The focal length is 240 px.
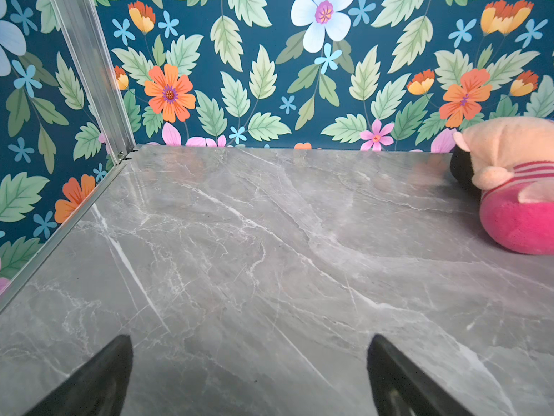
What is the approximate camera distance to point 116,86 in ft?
1.262

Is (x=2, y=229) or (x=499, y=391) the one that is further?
(x=2, y=229)

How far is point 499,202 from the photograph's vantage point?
266 millimetres

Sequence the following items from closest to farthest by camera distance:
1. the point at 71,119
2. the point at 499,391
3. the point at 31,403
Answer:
the point at 31,403
the point at 499,391
the point at 71,119

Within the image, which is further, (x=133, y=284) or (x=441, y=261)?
(x=441, y=261)

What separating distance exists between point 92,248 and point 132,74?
298 millimetres

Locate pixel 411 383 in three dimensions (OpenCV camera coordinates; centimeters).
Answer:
(3.8, 4.7, 7.3)

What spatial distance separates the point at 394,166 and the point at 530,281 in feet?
0.693

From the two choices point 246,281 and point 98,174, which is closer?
point 246,281

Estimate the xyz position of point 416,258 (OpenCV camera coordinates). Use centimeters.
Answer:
(14.2, 4.9, 26.3)

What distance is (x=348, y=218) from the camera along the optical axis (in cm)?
30.2

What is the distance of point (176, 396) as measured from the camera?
0.152 metres

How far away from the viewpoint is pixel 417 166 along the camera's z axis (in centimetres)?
41.8

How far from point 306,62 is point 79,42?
0.344 m

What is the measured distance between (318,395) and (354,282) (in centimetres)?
9.8

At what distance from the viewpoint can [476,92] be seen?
42.8 cm

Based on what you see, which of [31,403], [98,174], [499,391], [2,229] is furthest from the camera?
[98,174]

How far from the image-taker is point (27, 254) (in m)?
0.257

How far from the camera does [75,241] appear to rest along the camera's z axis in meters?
0.243

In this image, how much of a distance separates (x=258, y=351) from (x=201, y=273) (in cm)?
8.6

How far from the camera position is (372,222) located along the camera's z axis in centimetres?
30.1

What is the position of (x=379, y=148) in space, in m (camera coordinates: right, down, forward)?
(0.186, -0.103, 0.468)

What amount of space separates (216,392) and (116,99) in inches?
17.56
